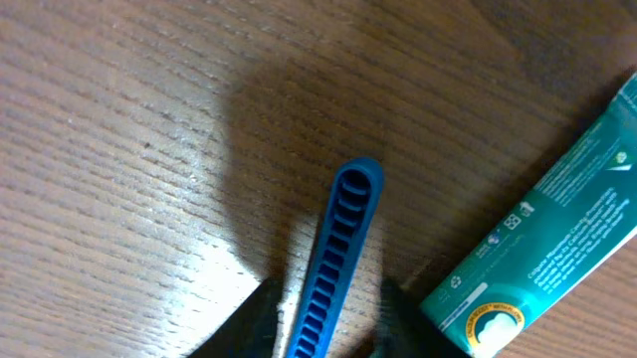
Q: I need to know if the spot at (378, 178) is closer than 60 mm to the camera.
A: Nope
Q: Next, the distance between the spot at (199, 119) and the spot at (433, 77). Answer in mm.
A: 57 mm
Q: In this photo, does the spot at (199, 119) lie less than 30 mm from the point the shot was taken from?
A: Nope
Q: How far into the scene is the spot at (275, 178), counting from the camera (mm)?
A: 84 mm
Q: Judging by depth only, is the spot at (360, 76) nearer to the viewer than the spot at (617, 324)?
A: Yep
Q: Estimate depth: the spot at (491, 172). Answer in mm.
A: 87 mm
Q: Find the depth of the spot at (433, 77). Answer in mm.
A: 77 mm
